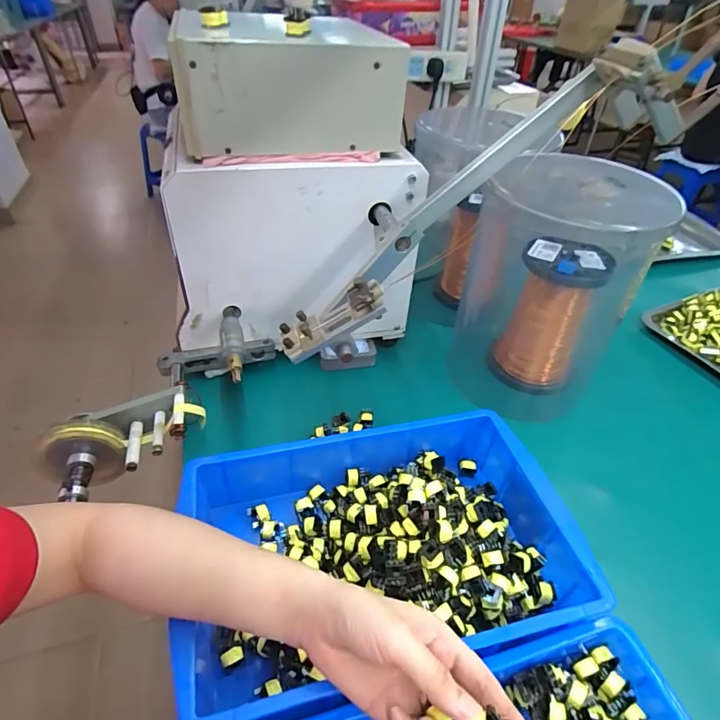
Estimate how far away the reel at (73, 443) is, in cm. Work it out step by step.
Edges: (38, 451), (125, 451)
True size ≈ 10.5 cm
Size in the image = 125 - 38 = 87 px
Focal length ≈ 450 px
Depth = focal length · true size / size in the image = 450 · 10.5 / 87 = 54.3 cm
